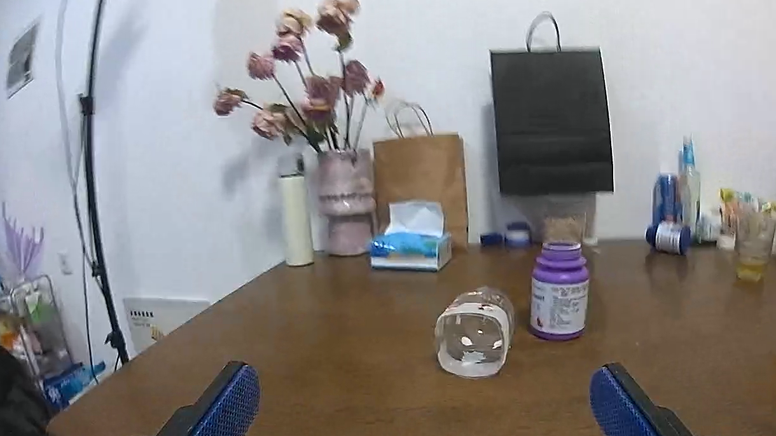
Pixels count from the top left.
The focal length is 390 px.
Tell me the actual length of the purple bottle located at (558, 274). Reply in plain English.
That's around 10.4cm.
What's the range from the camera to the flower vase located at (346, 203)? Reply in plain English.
Its depth is about 83.8cm.
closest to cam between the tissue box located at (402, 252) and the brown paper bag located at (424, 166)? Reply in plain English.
The closer one is the tissue box.
